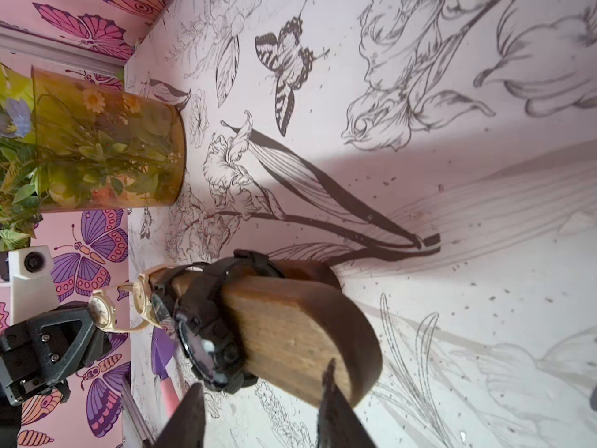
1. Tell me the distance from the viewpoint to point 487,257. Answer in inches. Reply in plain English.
The camera sees point 487,257 at a depth of 6.1in.
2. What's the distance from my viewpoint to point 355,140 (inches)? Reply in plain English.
Measured from the camera, point 355,140 is 8.0in away.
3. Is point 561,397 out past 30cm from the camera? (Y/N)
N
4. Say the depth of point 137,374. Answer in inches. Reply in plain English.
In this image, the depth of point 137,374 is roughly 24.2in.
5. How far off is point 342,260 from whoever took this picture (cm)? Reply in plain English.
From the lens, point 342,260 is about 21.4cm away.
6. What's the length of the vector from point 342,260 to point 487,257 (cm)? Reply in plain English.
The direct distance between point 342,260 and point 487,257 works out to 8.4cm.
